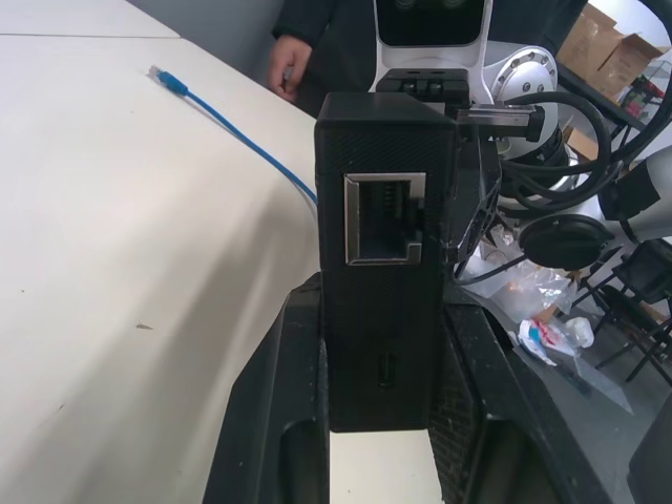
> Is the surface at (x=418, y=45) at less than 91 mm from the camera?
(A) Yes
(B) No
(B)
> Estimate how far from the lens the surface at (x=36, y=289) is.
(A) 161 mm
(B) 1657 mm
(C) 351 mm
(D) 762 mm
(A)
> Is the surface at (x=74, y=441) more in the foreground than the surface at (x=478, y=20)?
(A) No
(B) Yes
(B)
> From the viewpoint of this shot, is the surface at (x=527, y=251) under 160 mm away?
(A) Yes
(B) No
(B)
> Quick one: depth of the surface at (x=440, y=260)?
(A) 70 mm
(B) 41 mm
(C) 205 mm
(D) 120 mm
(A)
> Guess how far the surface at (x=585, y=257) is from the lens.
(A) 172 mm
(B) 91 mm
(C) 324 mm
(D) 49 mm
(C)
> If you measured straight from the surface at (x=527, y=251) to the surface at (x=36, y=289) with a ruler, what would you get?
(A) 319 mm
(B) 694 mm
(A)
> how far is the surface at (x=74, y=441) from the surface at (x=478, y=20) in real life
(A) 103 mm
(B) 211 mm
(B)
